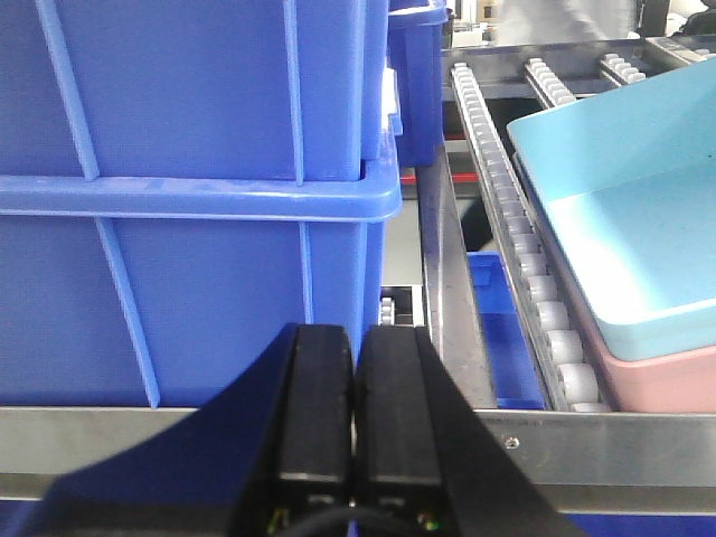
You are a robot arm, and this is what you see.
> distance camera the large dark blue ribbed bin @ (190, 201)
10.6 in.
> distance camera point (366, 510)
2.9 in.
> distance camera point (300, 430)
3.4 in.
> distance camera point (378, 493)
2.9 in.
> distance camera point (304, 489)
3.0 in.
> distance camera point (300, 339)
4.4 in.
